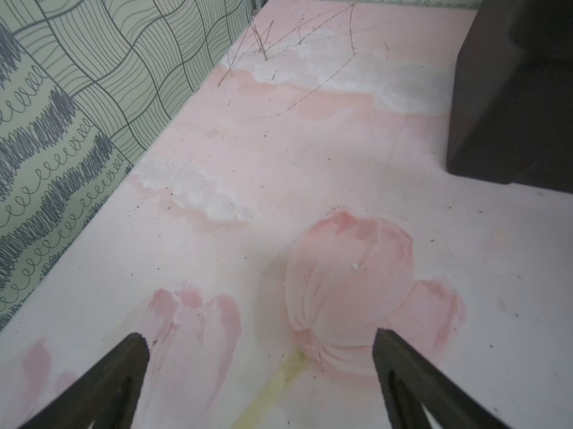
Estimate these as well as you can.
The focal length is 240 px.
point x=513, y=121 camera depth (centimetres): 14.9
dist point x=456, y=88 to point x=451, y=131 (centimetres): 4.6
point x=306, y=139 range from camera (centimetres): 23.8
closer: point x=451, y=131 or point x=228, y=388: point x=228, y=388
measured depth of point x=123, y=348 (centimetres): 7.9
